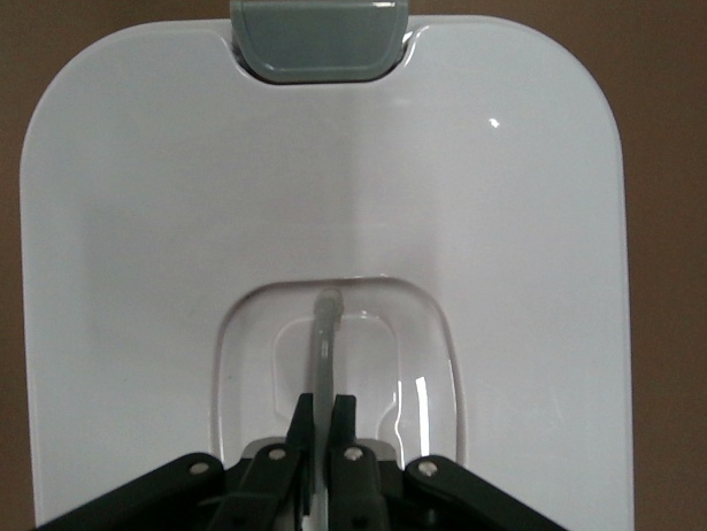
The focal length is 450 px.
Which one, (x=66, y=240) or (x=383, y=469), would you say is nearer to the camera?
(x=383, y=469)

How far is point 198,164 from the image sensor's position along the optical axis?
0.162 metres

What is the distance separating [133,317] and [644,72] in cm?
36.7

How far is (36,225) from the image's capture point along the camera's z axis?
163 millimetres

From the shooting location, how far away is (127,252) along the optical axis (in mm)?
164

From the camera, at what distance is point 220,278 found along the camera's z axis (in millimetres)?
166

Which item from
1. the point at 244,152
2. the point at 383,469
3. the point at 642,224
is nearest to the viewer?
the point at 383,469

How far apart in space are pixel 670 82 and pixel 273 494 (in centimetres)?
38.1

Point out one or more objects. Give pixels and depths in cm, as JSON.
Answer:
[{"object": "thin handle bar", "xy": [325, 325], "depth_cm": 16.4}, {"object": "lid", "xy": [156, 217], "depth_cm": 16.3}]

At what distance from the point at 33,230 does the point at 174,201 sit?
0.053 metres

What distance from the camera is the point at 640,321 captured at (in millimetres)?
326

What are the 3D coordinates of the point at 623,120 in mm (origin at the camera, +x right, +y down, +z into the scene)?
(196, -106, 321)

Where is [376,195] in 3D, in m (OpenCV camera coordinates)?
(0.008, -0.025, 0.162)

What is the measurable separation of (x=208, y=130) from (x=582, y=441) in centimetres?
18.5

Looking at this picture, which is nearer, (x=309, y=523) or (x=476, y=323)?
(x=309, y=523)

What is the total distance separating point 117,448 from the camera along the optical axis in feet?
0.559

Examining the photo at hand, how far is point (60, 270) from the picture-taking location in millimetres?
165

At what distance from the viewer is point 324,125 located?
0.161 m
